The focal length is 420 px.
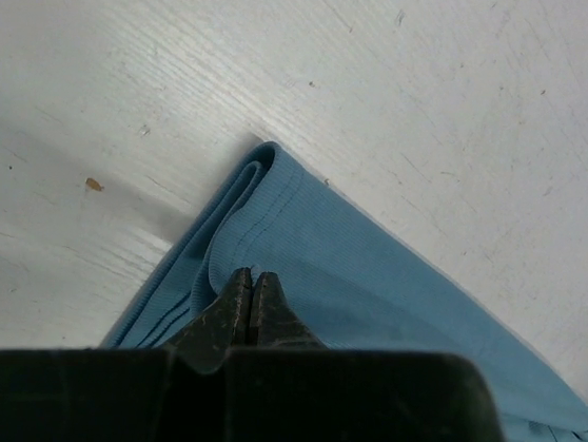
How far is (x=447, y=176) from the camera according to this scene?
239 mm

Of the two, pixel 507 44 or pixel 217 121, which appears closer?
pixel 217 121

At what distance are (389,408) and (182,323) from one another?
175 millimetres

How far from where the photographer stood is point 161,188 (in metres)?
0.17

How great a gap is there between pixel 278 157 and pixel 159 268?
2.86 inches

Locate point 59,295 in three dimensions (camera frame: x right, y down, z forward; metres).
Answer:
(-0.100, 0.032, 0.169)

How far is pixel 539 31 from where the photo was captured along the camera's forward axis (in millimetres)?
230

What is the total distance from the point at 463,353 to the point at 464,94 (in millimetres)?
174

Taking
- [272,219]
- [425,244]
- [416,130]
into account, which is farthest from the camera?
[425,244]

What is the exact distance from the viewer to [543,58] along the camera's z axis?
23.9 centimetres

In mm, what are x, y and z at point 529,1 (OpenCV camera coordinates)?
(121, -112, 221)

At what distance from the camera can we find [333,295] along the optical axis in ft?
0.74

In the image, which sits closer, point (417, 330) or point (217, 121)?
point (217, 121)

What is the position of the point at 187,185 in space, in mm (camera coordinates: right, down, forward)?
(-46, -15, 176)

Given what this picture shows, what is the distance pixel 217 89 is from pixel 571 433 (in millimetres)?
429

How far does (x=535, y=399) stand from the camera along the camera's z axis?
33.4cm

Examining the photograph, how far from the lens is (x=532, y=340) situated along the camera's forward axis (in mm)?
344

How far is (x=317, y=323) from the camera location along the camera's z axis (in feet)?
0.74

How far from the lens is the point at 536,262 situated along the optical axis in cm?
30.6

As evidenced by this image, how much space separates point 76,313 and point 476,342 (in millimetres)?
258

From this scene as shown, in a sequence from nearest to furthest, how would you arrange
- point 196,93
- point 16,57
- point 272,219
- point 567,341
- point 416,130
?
point 16,57
point 196,93
point 272,219
point 416,130
point 567,341

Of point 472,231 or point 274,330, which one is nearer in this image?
point 274,330

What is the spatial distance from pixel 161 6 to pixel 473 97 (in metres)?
0.16
